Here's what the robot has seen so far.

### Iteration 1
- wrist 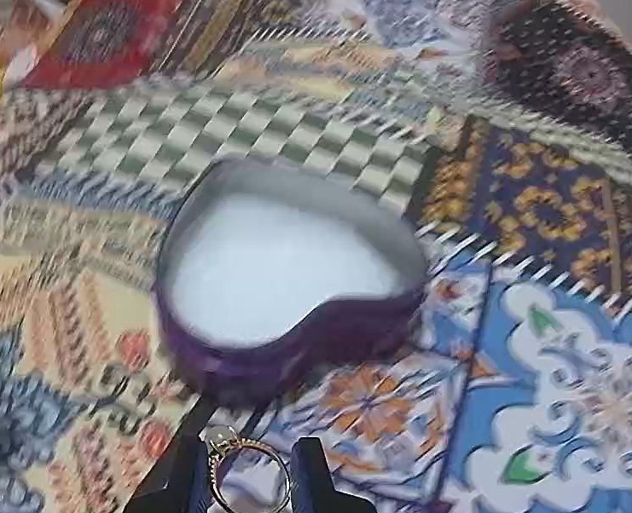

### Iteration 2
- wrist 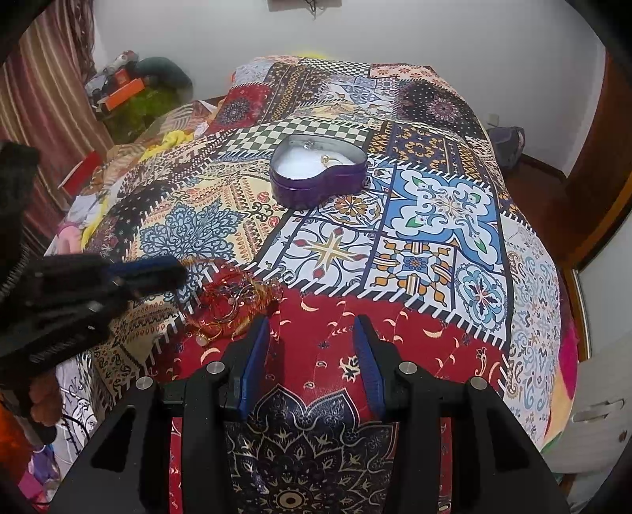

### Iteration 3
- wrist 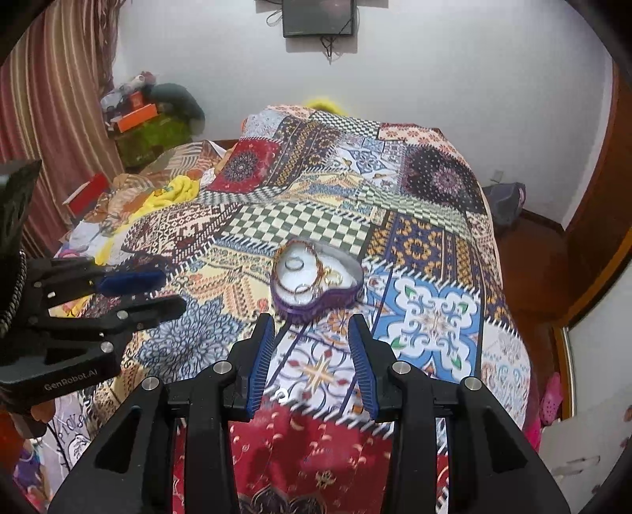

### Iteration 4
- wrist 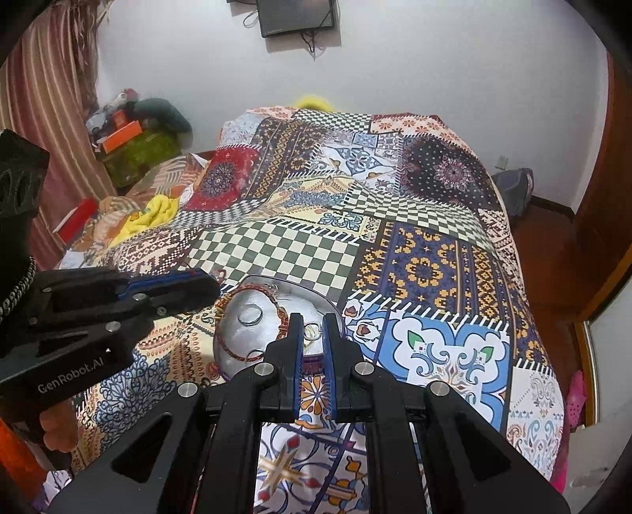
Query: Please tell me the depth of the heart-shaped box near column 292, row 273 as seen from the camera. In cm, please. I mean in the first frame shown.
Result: about 19.3 cm
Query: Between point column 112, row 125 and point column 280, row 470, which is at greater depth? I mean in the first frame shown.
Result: point column 112, row 125
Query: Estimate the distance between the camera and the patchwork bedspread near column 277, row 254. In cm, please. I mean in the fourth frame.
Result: about 26.9 cm
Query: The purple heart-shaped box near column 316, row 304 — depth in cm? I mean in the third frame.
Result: about 23.9 cm
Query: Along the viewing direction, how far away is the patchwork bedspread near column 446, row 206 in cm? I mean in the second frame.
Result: about 21.7 cm
